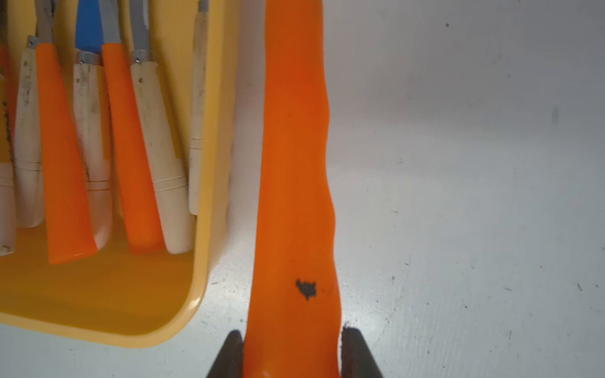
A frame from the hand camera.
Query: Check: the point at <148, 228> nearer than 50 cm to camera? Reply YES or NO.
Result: YES
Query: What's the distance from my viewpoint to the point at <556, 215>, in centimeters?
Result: 20.7 cm
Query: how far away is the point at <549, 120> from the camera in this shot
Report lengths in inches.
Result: 7.8 in
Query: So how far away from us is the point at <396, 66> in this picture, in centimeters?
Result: 19.7 cm
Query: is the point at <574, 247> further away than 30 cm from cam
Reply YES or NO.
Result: NO
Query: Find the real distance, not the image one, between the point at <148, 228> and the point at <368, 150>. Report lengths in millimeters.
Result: 164 mm
